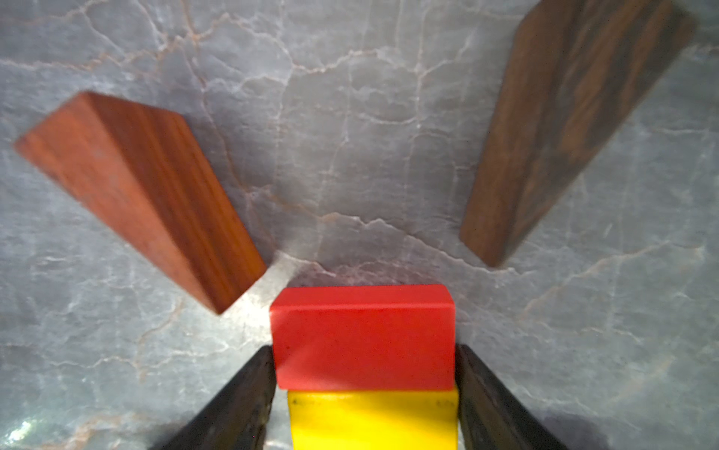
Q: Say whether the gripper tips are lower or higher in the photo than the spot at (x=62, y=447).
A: The gripper tips are higher in the photo.
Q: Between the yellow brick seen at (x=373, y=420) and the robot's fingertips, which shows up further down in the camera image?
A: The yellow brick seen at (x=373, y=420) is further down in the camera image.
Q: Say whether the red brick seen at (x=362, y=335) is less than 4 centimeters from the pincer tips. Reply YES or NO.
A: YES.
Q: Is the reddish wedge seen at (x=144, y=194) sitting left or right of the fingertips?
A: For the reddish wedge seen at (x=144, y=194), it's left.
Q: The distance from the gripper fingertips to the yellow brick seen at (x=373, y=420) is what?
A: I'd put it at 0.7 inches.
